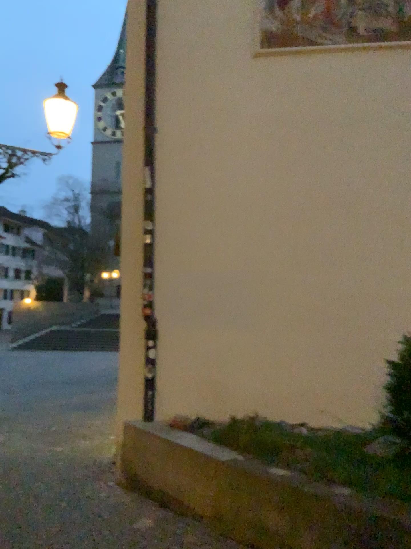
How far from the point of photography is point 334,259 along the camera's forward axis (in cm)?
439

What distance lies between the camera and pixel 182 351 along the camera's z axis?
4.51 meters

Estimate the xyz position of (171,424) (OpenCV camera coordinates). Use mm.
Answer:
(-319, 1488, 4383)

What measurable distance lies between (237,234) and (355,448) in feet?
7.21

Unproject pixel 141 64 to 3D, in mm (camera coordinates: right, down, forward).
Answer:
(-630, -2028, 4566)

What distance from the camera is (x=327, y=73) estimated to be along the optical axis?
452 cm

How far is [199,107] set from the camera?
15.3 feet

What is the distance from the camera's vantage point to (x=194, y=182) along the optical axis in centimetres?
462

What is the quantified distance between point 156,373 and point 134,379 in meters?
0.22

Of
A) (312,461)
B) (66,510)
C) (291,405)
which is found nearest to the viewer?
(312,461)

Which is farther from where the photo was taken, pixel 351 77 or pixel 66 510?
pixel 351 77

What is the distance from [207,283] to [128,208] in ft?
3.58

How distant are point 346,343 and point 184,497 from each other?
78.2 inches

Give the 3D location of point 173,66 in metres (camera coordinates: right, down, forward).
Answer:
(-0.32, -2.07, 4.72)

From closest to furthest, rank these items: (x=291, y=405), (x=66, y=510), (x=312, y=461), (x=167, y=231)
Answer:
(x=312, y=461) < (x=66, y=510) < (x=291, y=405) < (x=167, y=231)

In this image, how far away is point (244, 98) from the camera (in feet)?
15.2

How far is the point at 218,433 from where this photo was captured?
3.88 m

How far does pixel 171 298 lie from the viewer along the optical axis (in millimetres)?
4555

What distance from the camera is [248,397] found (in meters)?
4.39

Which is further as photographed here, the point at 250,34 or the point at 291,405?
the point at 250,34

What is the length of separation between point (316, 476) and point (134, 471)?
199 centimetres

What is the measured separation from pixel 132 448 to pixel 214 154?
2.95 m
